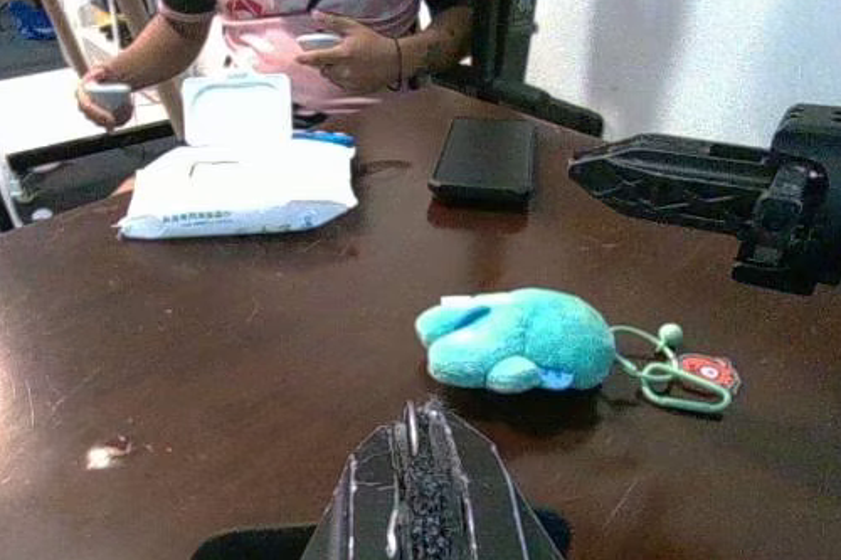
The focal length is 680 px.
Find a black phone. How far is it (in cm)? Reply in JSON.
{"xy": [485, 167], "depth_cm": 52.4}
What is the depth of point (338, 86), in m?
0.94
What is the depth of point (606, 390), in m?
0.35
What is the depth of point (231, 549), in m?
0.28
